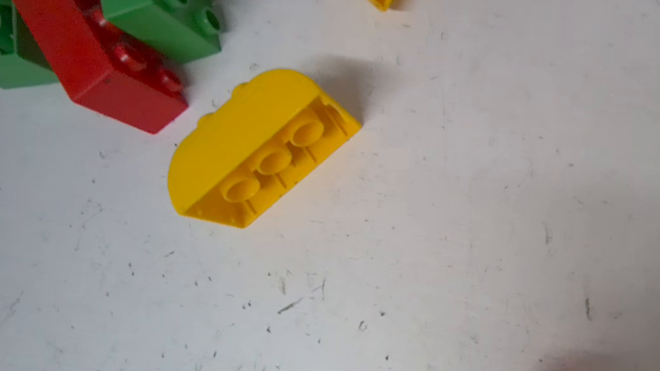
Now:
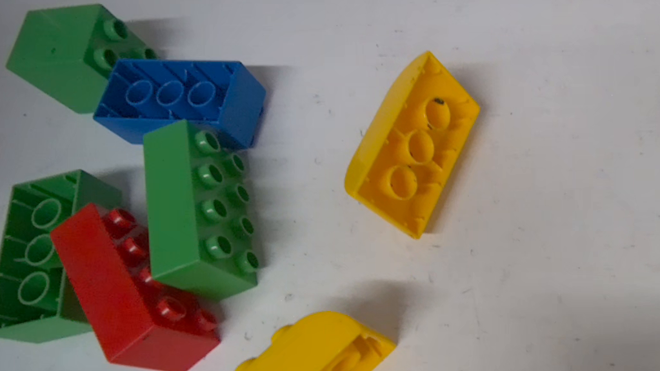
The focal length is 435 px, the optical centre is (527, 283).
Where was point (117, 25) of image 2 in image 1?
out of view
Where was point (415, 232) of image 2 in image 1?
[382, 3]
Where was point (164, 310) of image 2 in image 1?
[122, 56]
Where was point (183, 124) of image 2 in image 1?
out of view
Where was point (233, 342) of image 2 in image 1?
[200, 107]
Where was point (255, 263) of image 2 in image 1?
[216, 25]
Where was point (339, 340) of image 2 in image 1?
[297, 101]
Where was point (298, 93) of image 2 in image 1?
out of view
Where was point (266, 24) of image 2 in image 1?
out of view
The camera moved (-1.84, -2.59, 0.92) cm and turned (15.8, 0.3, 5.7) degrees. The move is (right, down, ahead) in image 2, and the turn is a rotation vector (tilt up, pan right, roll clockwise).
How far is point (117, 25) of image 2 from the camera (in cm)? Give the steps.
Same point in image 1: out of view, so can't triangulate
Estimated depth ≈ 21.0 cm
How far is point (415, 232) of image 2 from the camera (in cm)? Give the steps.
Same point in image 1: (382, 3)
Lens distortion: small, but non-square pixels can throw off triangulation
Estimated depth ≈ 17.7 cm
